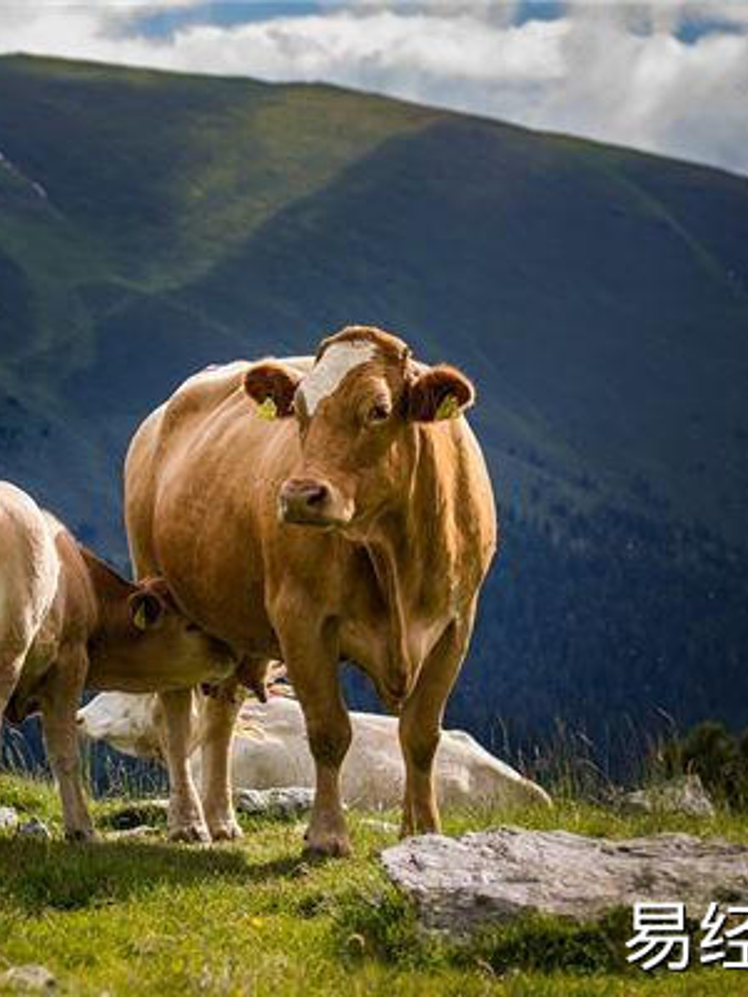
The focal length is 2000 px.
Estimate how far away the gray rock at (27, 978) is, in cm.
914.1
